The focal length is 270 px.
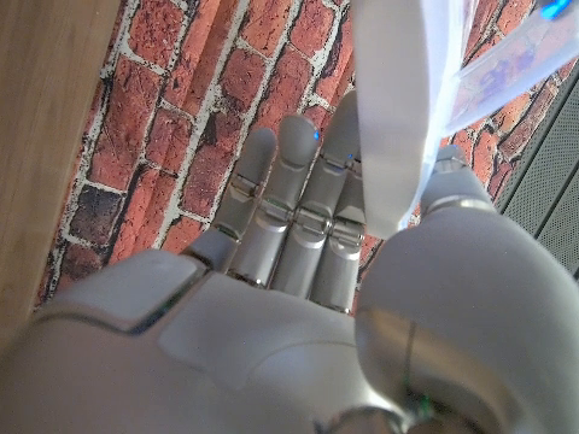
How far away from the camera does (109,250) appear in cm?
48.1

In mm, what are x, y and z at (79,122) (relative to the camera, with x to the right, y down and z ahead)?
(-295, -123, 406)

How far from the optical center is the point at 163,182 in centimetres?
48.8

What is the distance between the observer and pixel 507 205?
1323 mm

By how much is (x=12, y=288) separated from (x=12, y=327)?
81mm

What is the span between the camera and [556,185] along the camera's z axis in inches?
45.04

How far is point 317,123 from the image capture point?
0.502 m

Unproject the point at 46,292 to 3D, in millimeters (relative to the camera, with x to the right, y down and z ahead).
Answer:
(-405, 118, 478)

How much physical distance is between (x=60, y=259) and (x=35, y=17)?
1.100 ft

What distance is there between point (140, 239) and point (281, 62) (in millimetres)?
376

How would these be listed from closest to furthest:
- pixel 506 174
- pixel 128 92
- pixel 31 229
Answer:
1. pixel 31 229
2. pixel 128 92
3. pixel 506 174

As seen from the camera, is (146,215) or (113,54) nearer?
(113,54)

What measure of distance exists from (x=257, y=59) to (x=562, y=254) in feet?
4.580

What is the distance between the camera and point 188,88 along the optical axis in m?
0.459

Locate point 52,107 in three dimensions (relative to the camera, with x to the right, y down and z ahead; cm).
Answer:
(-27.6, -11.8, 34.1)

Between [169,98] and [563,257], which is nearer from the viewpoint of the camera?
[169,98]

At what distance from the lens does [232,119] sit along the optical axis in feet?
1.568

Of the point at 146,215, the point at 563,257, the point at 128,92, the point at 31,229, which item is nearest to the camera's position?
the point at 31,229

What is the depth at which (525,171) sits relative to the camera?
1289 mm

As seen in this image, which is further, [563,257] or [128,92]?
[563,257]

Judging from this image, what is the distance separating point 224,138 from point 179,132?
7.5 centimetres

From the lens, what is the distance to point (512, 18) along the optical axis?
1.697 ft

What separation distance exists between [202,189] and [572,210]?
148.3cm
